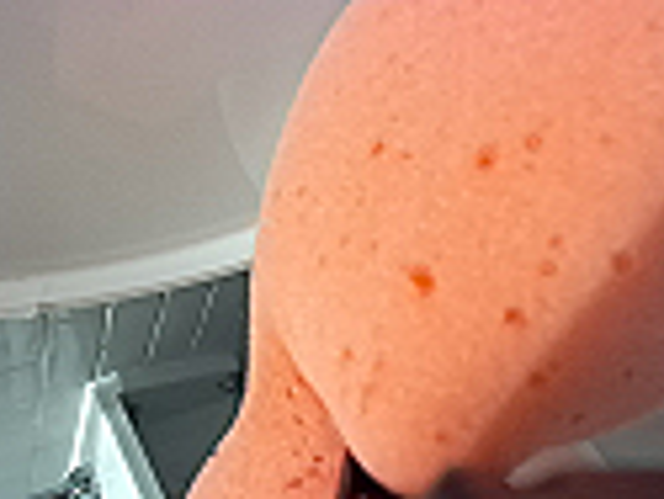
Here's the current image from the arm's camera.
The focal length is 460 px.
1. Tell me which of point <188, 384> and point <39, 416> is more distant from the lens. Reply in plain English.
That would be point <188, 384>.
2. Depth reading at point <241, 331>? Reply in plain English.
About 852 millimeters.
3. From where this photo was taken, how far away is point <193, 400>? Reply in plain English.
Around 857 millimeters.
